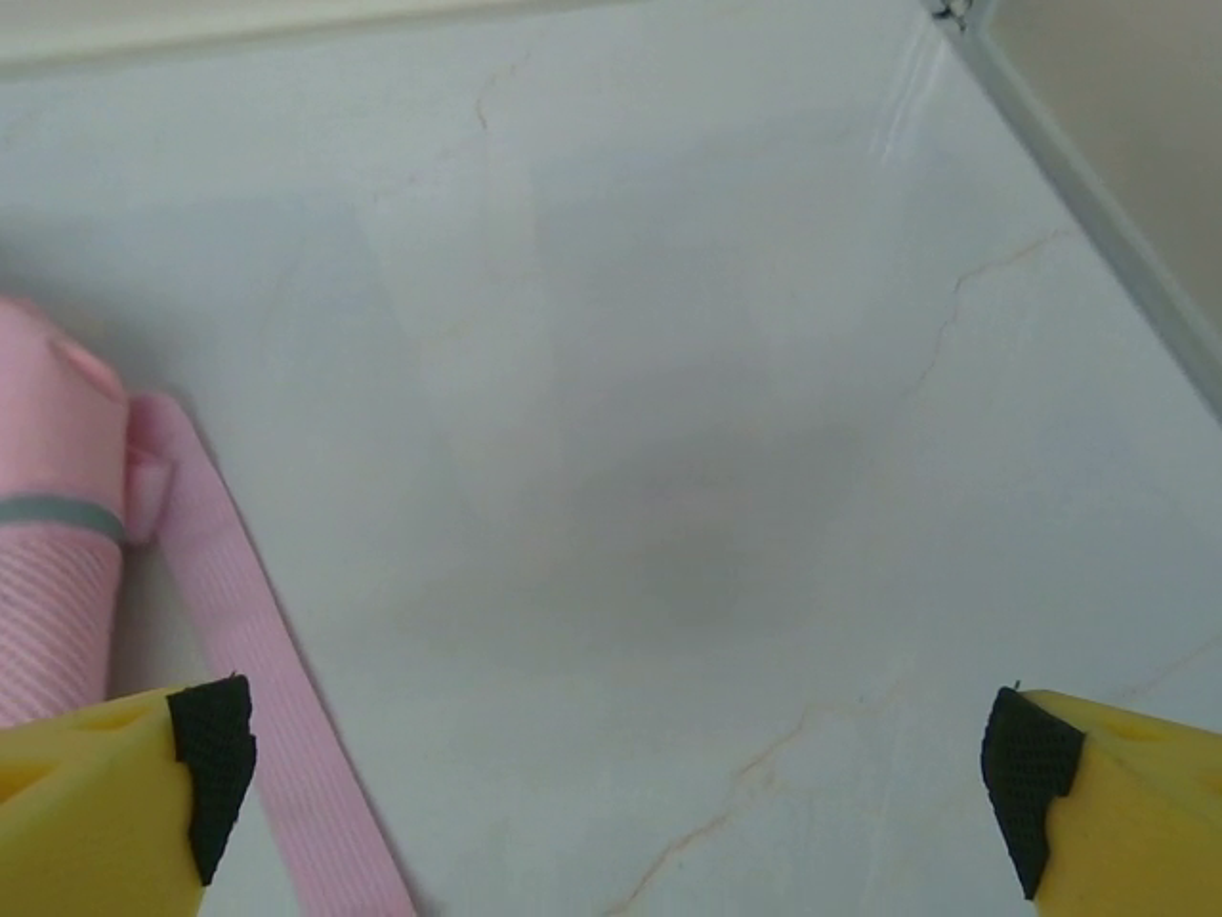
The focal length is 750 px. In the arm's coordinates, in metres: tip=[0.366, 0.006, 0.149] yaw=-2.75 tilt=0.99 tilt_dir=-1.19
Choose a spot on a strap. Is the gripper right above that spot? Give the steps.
Strap: pixel (329, 835)
Going straight down, the gripper lands at: (610, 816)
Offset right in the image ≈ -0.078 m
Offset up in the image ≈ -0.006 m
Image right, in the arm's axes = (cos(yaw), sin(yaw)) = (cos(-2.75), sin(-2.75)) = (-0.924, -0.382)
Image up, in the arm's axes = (-sin(yaw), cos(yaw)) = (0.382, -0.924)
Move = offset right × image right + offset up × image up = -0.078 × (-0.924, -0.382) + (-0.006) × (0.382, -0.924) = (0.070, 0.035) m
Target = tip + move = (0.366, 0.006) + (0.070, 0.035) = (0.436, 0.041) m
Distance to move = √(0.070² + 0.035²) = 0.078 m
Lined up (within 0.02 m)? 0.078 ≥ 0.02, so no
